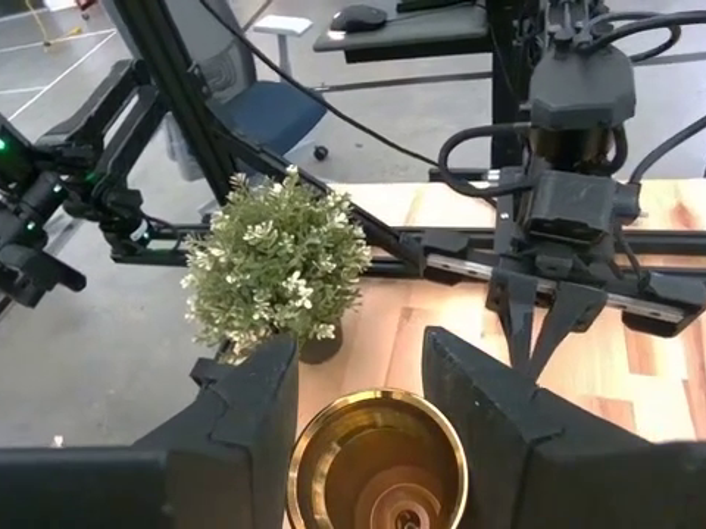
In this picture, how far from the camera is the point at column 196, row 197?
approx. 233.1 cm
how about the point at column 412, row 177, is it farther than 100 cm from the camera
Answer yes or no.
yes
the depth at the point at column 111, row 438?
approx. 150.1 cm
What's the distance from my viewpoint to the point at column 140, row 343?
approx. 175.8 cm
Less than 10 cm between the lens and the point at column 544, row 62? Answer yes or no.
no
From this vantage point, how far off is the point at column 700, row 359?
approx. 47.0 cm
